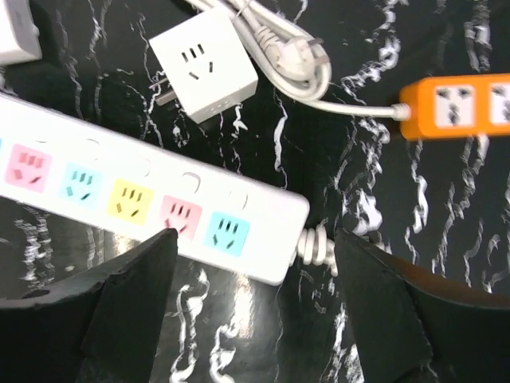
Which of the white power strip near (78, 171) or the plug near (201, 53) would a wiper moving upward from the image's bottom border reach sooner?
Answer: the white power strip
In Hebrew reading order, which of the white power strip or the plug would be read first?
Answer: the plug
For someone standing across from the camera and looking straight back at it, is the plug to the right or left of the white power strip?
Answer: left
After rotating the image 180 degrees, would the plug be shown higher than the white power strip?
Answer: no
